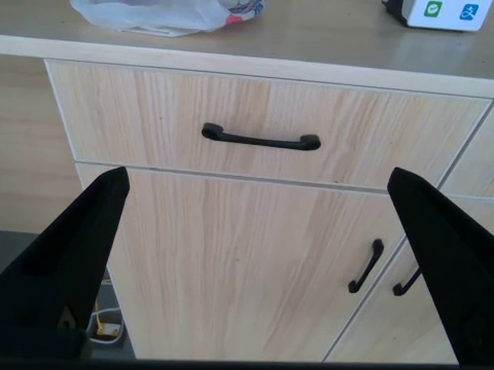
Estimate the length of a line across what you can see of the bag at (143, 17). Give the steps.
True size ≈ 17.1 cm
Opposite edges: (84, 17), (252, 17)
Size in the image = 252 - 84 = 168 px
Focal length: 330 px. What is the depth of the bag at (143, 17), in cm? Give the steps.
Distance from the camera = focal length * true size / size in the image = 330 * 17.1 / 168 = 33.6 cm
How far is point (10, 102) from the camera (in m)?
0.87
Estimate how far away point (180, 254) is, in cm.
54.9
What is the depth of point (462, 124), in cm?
35.0
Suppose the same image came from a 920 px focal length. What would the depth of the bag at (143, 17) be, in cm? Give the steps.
Distance from the camera = focal length * true size / size in the image = 920 * 17.1 / 168 = 93.6 cm
